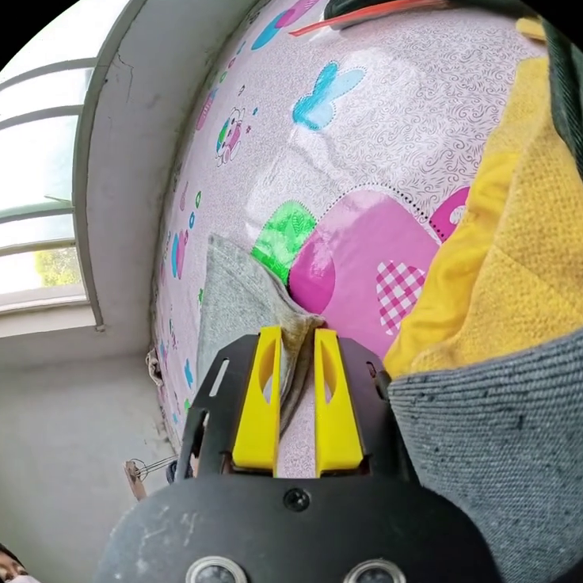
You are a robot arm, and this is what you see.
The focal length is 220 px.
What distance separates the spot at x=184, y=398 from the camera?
40.9 in
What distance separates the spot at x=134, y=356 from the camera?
100.3 in
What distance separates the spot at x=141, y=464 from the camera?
66.8 in
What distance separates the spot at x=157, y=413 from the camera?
87.4 in
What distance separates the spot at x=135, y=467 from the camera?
49.4 in
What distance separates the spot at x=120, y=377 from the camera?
89.7 in
